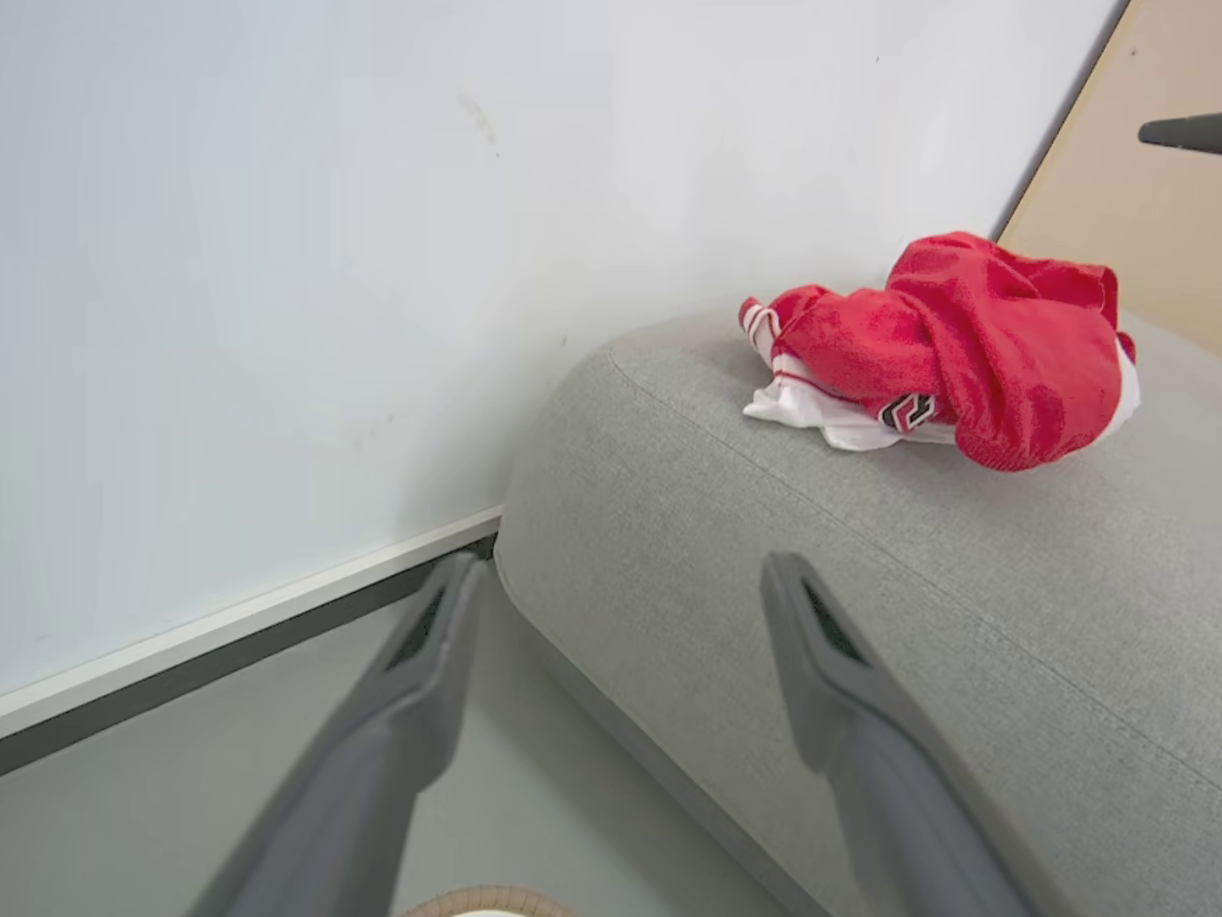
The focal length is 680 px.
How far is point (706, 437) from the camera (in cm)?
43.1
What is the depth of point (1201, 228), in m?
1.240
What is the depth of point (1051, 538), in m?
0.383
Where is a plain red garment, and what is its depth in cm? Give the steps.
Pixel: (982, 332)
Edge pixels: (774, 301), (1122, 385)
Size in pixels = sqrt((1122 - 774)^2 + (385 - 301)^2) = 358 px
Actual size ≈ 19.9 cm
Depth = focal length * actual size / size in pixels = 680 * 19.9 / 358 = 37.8 cm
